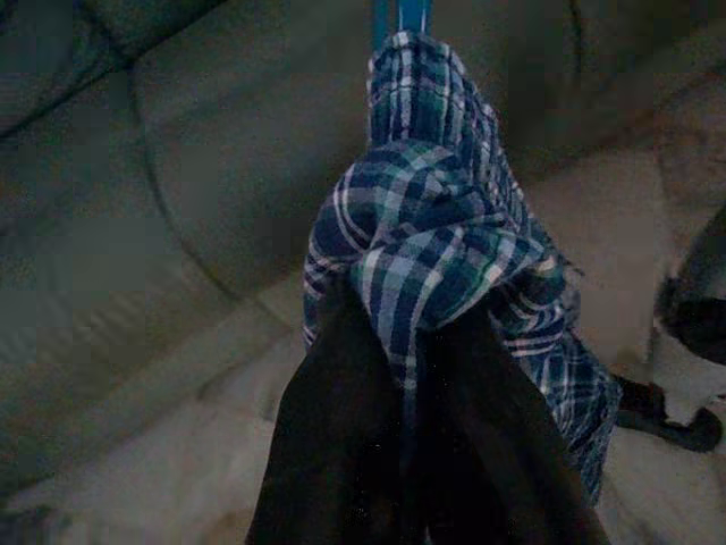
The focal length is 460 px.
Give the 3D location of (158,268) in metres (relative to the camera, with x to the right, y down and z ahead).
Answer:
(-0.231, -0.004, 0.511)

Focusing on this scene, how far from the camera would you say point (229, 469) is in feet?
2.65

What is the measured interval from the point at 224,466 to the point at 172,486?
10.6 centimetres

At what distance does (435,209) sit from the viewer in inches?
3.07

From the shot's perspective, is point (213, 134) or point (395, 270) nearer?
point (395, 270)

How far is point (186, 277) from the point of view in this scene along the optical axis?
1.717ft

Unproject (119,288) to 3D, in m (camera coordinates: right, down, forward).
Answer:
(-0.275, 0.019, 0.512)

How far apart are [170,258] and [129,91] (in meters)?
0.35

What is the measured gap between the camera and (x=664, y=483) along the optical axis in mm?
592

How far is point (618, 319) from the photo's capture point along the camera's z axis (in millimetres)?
713

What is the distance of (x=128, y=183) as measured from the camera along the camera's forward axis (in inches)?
21.52

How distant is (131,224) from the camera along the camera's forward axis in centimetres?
51.5

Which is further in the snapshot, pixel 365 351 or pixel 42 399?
pixel 42 399

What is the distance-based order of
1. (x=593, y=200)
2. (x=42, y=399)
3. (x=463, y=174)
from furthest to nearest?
(x=593, y=200)
(x=42, y=399)
(x=463, y=174)

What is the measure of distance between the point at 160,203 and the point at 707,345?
542 millimetres

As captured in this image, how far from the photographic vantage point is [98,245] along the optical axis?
51.5 cm

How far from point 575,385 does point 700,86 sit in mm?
1029

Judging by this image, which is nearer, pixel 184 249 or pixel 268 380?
pixel 184 249

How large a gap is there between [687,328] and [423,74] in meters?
0.37

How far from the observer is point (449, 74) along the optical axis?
12.0 cm

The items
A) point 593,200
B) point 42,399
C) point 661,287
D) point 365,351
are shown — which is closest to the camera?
point 365,351

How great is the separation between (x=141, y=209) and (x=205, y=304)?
132 millimetres

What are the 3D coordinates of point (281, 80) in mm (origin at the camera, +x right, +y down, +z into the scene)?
(-105, -241, 577)
